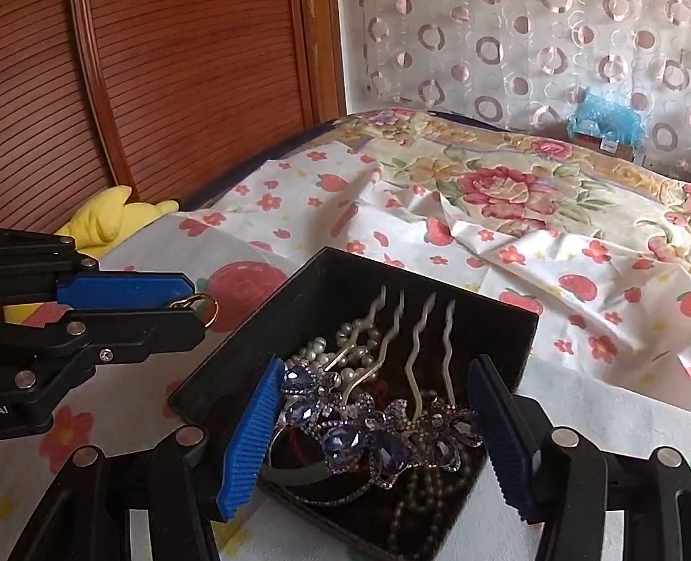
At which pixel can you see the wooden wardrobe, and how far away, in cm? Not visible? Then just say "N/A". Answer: column 134, row 41, 64.6cm
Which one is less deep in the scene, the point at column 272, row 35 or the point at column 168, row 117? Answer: the point at column 168, row 117
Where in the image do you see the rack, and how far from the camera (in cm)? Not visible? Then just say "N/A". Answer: N/A
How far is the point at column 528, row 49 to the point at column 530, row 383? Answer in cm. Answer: approximately 185.1cm
